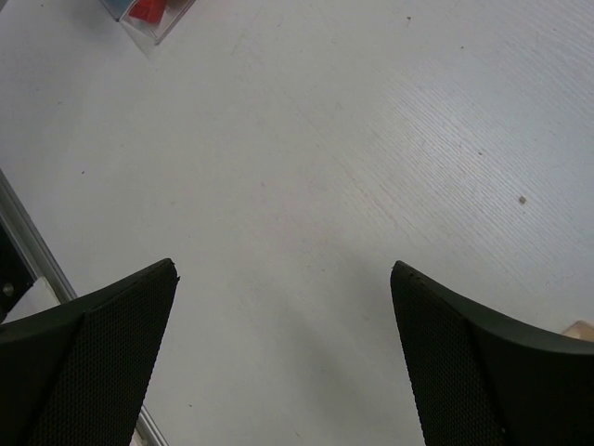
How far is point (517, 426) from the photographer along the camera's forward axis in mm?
68

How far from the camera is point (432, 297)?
0.105m

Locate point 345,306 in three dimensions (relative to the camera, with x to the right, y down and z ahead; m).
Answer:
(0.050, 0.080, 0.375)

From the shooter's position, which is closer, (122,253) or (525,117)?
(525,117)

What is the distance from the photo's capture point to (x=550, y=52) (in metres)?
0.318

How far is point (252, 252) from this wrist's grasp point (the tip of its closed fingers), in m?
0.266

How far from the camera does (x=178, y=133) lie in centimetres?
44.8

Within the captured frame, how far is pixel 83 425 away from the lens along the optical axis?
0.282ft

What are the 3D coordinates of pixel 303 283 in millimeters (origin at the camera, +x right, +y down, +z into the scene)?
(7, 59, 391)

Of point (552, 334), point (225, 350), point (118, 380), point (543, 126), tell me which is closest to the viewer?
point (552, 334)

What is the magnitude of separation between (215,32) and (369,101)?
0.211 metres

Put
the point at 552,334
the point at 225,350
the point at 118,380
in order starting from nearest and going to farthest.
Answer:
the point at 552,334, the point at 118,380, the point at 225,350

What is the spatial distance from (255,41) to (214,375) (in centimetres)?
39.1

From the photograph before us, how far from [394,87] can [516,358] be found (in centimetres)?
34.5

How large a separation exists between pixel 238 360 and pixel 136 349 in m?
0.322

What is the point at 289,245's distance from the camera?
15.64 inches

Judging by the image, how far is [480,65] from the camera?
337 mm

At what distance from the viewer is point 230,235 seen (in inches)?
16.58

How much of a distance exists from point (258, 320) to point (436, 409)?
1.058ft

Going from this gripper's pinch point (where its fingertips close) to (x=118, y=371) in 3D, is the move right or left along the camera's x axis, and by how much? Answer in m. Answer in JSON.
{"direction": "left", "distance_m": 0.045}

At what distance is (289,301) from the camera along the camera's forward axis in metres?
0.396

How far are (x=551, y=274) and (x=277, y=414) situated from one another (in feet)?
1.005

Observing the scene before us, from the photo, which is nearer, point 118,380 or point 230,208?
point 118,380

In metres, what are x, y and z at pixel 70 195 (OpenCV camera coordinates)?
(-0.321, -0.046, 0.509)

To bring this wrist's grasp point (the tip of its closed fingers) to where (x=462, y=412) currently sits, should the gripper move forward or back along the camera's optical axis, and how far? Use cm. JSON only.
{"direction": "back", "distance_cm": 6.4}

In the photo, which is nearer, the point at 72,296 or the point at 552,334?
the point at 552,334

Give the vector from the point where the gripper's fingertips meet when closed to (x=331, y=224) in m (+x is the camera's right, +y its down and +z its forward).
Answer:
(0.042, -0.021, 0.232)
